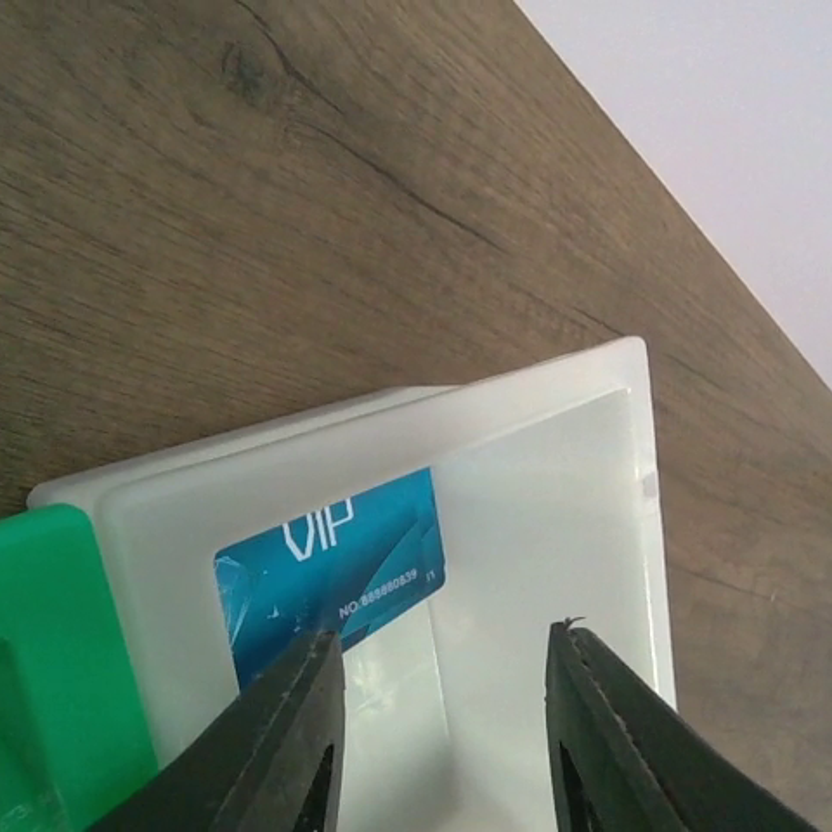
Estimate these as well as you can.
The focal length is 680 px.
gripper pushed 16 centimetres where it points... still short of the blue VIP credit card? Answer in JSON.
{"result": false}
Is the blue VIP credit card on the left or right of the gripper as seen in the photo? Answer in JSON.
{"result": "left"}
